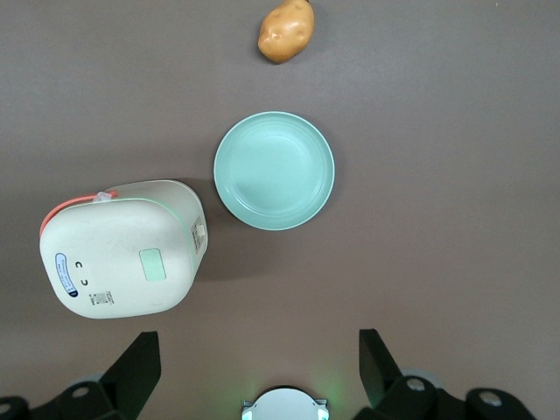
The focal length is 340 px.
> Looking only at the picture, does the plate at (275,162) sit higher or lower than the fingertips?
higher
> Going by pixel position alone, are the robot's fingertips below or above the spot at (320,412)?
above
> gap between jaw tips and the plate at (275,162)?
435 millimeters
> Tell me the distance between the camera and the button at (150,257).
426 millimeters
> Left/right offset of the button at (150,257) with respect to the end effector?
left by 160 millimeters
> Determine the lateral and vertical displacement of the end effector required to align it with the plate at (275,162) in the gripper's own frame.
left by 7 millimeters; up by 81 millimeters
